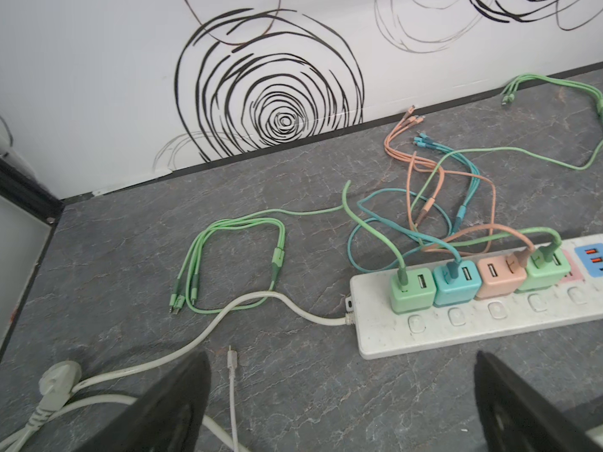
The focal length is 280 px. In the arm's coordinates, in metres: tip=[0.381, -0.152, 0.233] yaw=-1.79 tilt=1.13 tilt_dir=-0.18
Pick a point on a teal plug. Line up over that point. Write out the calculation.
Teal plug: at (459, 281)
Spot straight below the gripper: (356, 413)
Offset right in the picture: about 0.101 m
Offset up in the picture: about 0.089 m
Picture right, in the arm's axes = (cos(yaw), sin(yaw)) = (cos(-1.79), sin(-1.79)) = (-0.217, -0.976)
Picture up, in the arm's axes = (-sin(yaw), cos(yaw)) = (0.976, -0.217)
Move = offset right * picture right + offset up * picture up = 0.101 * (-0.217, -0.976) + 0.089 * (0.976, -0.217) = (0.065, -0.118) m
Target = tip + move = (0.381, -0.152) + (0.065, -0.118) = (0.446, -0.270) m
Length of the move = sqrt(0.065^2 + (-0.118)^2) = 0.135 m
Lined up before the move (within 0.02 m)? 0.135 >= 0.02, so no
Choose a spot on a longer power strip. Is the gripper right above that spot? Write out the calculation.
Longer power strip: at (586, 297)
Spot straight below the gripper: (356, 413)
Offset right in the picture: about 0.238 m
Offset up in the picture: about 0.086 m
Picture right, in the arm's axes = (cos(yaw), sin(yaw)) = (cos(-1.79), sin(-1.79)) = (-0.217, -0.976)
Picture up, in the arm's axes = (-sin(yaw), cos(yaw)) = (0.976, -0.217)
Move = offset right * picture right + offset up * picture up = 0.238 * (-0.217, -0.976) + 0.086 * (0.976, -0.217) = (0.032, -0.251) m
Target = tip + move = (0.381, -0.152) + (0.032, -0.251) = (0.413, -0.403) m
Length of the move = sqrt(0.032^2 + (-0.251)^2) = 0.253 m
Lined up (within 0.02 m)? 0.253 >= 0.02, so no
